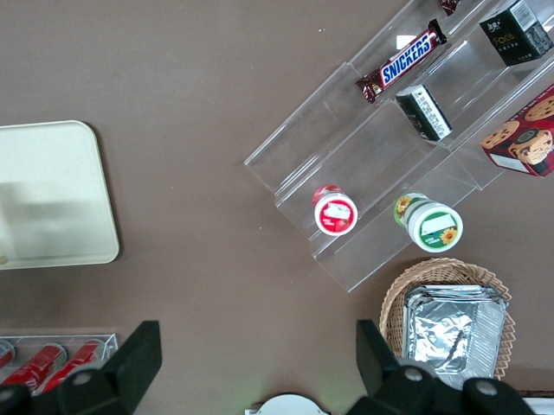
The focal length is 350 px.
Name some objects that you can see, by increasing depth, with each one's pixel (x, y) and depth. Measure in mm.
white cup with green lid: [434, 226]; 369 mm
white cup with red lid: [336, 213]; 389 mm
chocolate candy bar: [421, 108]; 411 mm
chocolate candy bar: [373, 84]; 478 mm
clear plastic bin: [372, 152]; 577 mm
round wicker basket: [434, 271]; 616 mm

